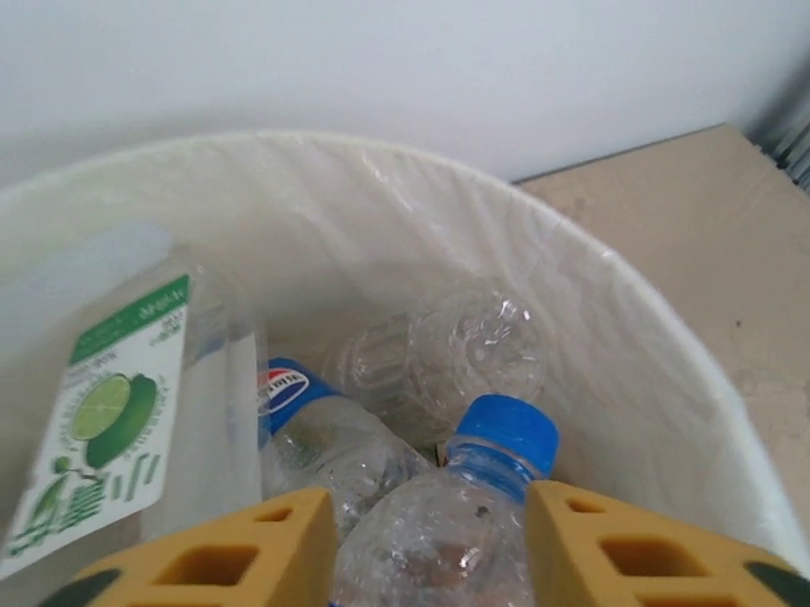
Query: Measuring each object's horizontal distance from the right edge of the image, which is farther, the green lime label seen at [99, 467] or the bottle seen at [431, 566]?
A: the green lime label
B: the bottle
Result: A
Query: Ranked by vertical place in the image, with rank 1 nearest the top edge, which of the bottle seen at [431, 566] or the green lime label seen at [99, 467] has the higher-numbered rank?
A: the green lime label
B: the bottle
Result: B
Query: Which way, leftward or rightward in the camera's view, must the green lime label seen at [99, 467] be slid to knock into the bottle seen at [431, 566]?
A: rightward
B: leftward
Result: A
